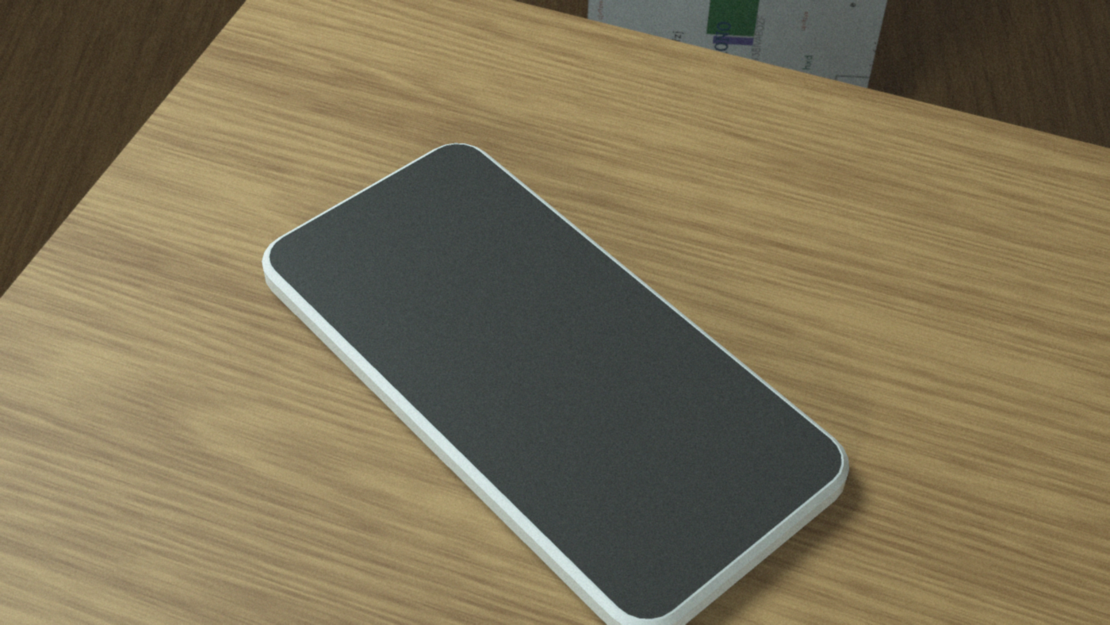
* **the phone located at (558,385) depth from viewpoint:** 14.3 inches.
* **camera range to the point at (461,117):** 17.2 inches.
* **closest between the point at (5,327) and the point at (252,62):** The point at (5,327).
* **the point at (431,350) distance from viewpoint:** 14.5 inches.
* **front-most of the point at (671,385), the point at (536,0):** The point at (671,385).
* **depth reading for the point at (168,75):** 106.4 inches.
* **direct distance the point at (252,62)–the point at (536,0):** 97.2 inches.
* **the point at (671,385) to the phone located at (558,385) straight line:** 1.1 inches.
